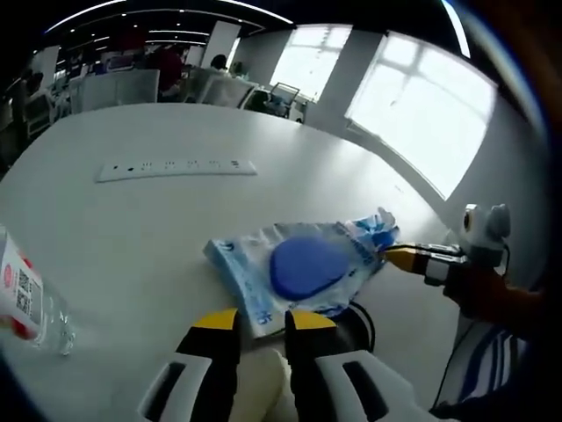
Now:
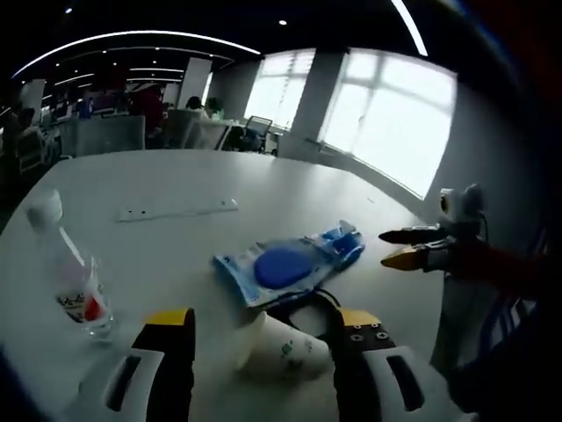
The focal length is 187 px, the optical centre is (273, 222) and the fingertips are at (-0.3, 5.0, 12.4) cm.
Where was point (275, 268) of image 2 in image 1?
[298, 266]
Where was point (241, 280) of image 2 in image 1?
[246, 284]
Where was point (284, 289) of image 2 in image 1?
[308, 302]
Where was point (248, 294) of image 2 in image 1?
[254, 311]
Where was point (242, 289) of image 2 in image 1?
[247, 301]
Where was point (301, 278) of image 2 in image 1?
[332, 285]
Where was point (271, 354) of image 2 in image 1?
out of view
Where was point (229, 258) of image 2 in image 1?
[234, 244]
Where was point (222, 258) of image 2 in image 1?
[223, 243]
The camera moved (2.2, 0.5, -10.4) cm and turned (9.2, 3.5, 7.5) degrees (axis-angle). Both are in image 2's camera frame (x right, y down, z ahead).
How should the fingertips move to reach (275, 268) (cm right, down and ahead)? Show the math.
Match in image 1: (298, 266)
Lens distortion: small
With the camera's turn undone = (298, 266) rotated by (-9.2, -3.5, -7.5) degrees = (295, 296)
Disparity in y = 296 - 268 = 28 px
Pixels from centre = 296 - 222 = 74 px
Depth = (focal length * move down - pixels from centre * move ahead) / disparity = (187 * 0.5 - 74 * (-10.4)) / 28 = (93.5 - (-769.6)) / 28 = 863.1 / 28 = 30.8 cm
Right of the camera = (x - centre x) * depth / focal length = (275 - 273) * 30.8 / 187 = 0.3 cm
Down from the camera = (y - centre y) * depth / focal length = (268 - 222) * 30.8 / 187 = 7.6 cm
Offset = (right, down, depth) - fingertips = (0.3, 7.6, 30.8) - (-0.3, 5.0, 12.4) = (0.6, 2.6, 18.4) cm
Between the fingers? no
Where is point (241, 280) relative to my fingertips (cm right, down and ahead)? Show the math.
Match in image 1: (246, 284)
Lens distortion: small
With the camera's turn undone = (246, 284) rotated by (-9.2, -3.5, -7.5) degrees = (243, 324)
Disparity in y = 324 - 280 = 44 px
Pixels from centre = 324 - 222 = 102 px
Depth = (focal length * move down - pixels from centre * move ahead) / disparity = (187 * 0.5 - 102 * (-10.4)) / 44 = (93.5 - (-1060.8)) / 44 = 1154.3 / 44 = 26.2 cm
Right of the camera: about -4.7 cm
Down from the camera: about 8.5 cm
Offset = (right, down, depth) - fingertips = (-4.7, 8.5, 26.2) - (-0.3, 5.0, 12.4) = (-4.4, 3.5, 13.8) cm
Between the fingers? no
